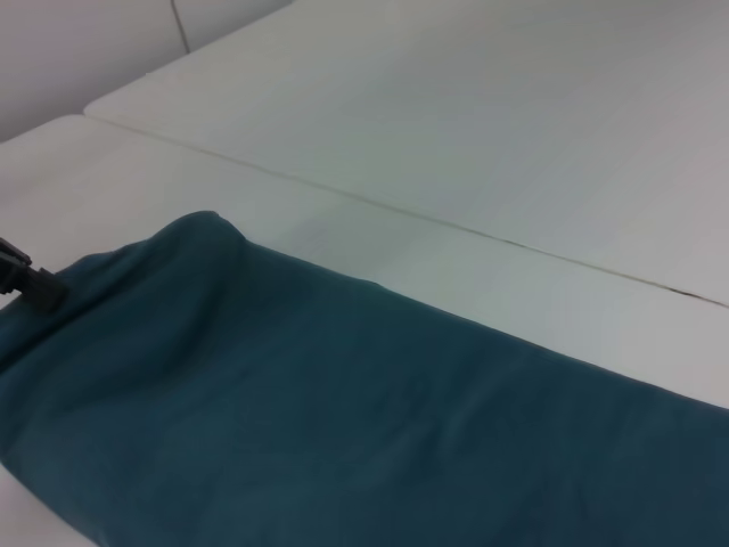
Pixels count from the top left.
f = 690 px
Looking through the camera, the spot at 17,433 is about 37.9 centimetres away.
The scene depth at the spot at 521,220 is 47.6 centimetres.
Of the spot at 623,418 and the spot at 633,227, the one in front from the camera's view is the spot at 623,418.
The spot at 161,302 appears at a camera distance of 44.0 centimetres.
